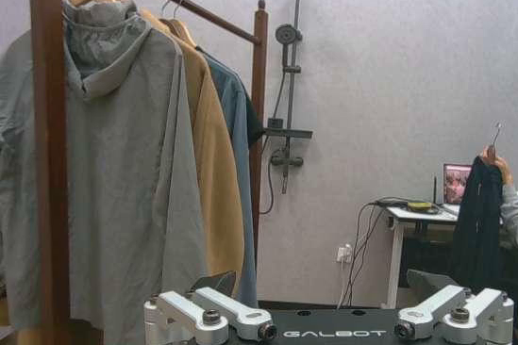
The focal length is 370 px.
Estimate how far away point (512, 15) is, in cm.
212.4
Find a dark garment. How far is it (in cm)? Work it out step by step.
Position in the image: (476, 263)
Opposite edges: (456, 225), (498, 225)
Apparent size = 498 - 456 = 42 px
Actual size ≈ 17.3 cm
Distance = focal length · actual size / apparent size = 370 · 17.3 / 42 = 152.4 cm
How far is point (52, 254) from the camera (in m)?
0.688
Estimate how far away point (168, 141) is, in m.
0.623
